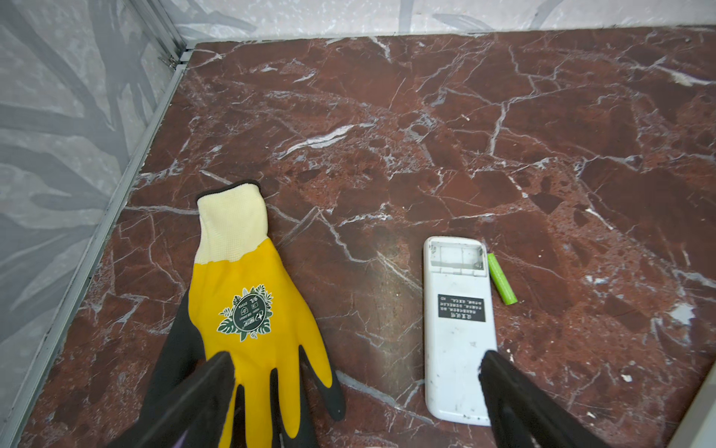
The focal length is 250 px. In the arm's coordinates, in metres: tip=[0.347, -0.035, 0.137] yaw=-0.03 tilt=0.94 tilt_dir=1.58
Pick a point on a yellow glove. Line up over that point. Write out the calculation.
Yellow glove: at (248, 310)
Where the gripper would land: (361, 364)
Offset right in the image ~ -0.092 m
Offset up in the image ~ 0.037 m
Image right, in the arm's axes = (cos(yaw), sin(yaw)) = (cos(-0.03), sin(-0.03)) = (1.000, -0.030)
Image up, in the arm's axes = (-sin(yaw), cos(yaw)) = (0.030, 1.000)
Move = offset right * image right + offset up * image up = -0.092 * (1.000, -0.030) + 0.037 * (0.030, 1.000) = (-0.091, 0.040) m
New position = tip + move = (0.347, -0.035) + (-0.091, 0.040) = (0.256, 0.005) m
Length of the move = sqrt((-0.091)**2 + 0.040**2) = 0.099 m
Lined up before the move (within 0.02 m)? 0.099 >= 0.02, so no
